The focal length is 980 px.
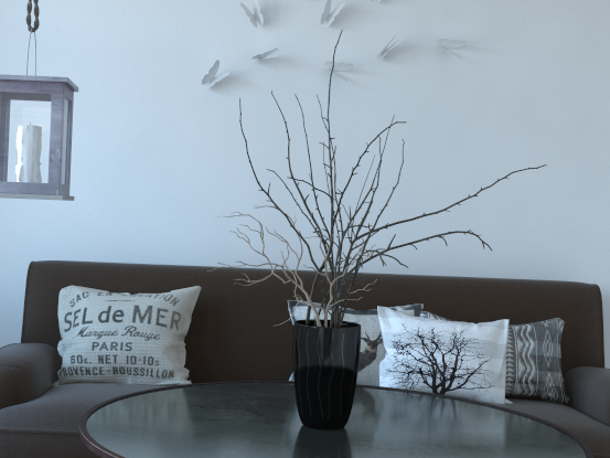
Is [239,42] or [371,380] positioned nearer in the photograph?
[371,380]

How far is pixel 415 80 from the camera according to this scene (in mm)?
3893

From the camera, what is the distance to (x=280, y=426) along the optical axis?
2.58 meters

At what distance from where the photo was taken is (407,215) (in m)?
3.90

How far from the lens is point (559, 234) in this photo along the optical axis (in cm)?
393

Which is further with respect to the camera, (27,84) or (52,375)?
(52,375)

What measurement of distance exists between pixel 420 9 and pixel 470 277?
1.07 meters

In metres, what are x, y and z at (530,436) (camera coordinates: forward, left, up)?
(2.63, -0.58, -0.54)

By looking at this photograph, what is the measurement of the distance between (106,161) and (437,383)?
1543mm

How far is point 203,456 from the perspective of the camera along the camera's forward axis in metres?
2.23

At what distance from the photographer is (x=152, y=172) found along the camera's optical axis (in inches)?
151

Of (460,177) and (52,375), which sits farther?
(460,177)

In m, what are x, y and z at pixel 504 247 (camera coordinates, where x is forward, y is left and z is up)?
(3.93, -0.78, -0.07)

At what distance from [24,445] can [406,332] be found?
4.28ft

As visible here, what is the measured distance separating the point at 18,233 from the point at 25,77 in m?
1.49

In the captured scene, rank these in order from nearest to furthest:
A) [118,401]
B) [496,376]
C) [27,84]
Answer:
[27,84]
[118,401]
[496,376]

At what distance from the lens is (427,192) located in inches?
154

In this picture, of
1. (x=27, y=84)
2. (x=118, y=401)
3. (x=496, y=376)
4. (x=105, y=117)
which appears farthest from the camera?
(x=105, y=117)

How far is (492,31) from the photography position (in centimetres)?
390

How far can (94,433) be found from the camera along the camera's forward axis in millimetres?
2390

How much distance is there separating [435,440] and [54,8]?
2.33 metres

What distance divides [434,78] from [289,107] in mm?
581

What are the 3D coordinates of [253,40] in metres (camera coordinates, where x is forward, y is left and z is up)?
(3.86, 0.21, 0.75)
